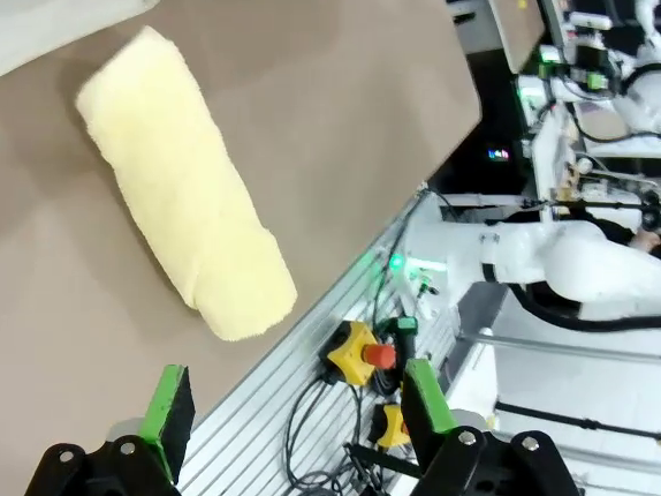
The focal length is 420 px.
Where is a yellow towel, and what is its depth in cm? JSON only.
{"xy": [143, 109], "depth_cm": 22.5}
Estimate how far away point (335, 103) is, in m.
0.44
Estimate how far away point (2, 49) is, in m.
0.18
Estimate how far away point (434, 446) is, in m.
0.10
